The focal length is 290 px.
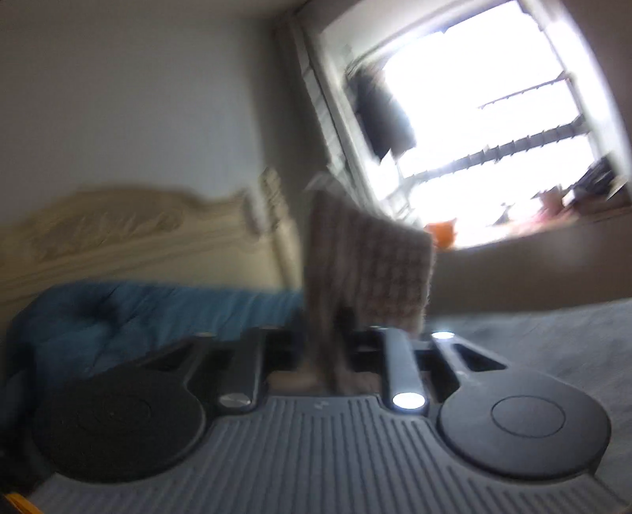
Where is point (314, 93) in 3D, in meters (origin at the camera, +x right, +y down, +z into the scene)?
(-0.056, -1.202, 1.951)

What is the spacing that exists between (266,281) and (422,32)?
89.62 inches

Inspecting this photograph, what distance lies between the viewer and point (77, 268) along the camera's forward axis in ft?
3.023

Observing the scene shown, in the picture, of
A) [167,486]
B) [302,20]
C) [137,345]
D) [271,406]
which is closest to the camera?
[167,486]

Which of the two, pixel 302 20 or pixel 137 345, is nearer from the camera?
pixel 137 345

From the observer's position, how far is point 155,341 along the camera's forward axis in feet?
2.388

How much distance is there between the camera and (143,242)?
1142 millimetres

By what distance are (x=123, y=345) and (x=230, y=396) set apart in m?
0.890

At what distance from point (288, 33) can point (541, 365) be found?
2.605m

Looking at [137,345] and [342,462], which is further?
[137,345]

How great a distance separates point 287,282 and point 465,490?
1.547 meters

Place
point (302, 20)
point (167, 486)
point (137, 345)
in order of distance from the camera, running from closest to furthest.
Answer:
point (167, 486)
point (137, 345)
point (302, 20)

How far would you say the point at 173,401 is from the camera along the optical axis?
2.12 inches

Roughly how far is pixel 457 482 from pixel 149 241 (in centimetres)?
138.3

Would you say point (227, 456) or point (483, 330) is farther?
point (483, 330)

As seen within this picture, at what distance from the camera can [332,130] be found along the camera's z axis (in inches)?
77.64

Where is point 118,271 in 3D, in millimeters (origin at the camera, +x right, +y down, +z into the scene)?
(-866, 61, 1043)

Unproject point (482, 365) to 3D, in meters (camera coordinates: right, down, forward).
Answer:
(0.045, 0.030, 0.070)

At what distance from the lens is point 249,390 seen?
0.208ft

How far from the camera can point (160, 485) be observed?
1.31 inches

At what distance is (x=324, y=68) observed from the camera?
193.5 cm

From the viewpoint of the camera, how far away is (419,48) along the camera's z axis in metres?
2.029

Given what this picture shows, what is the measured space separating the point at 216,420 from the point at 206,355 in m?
0.027
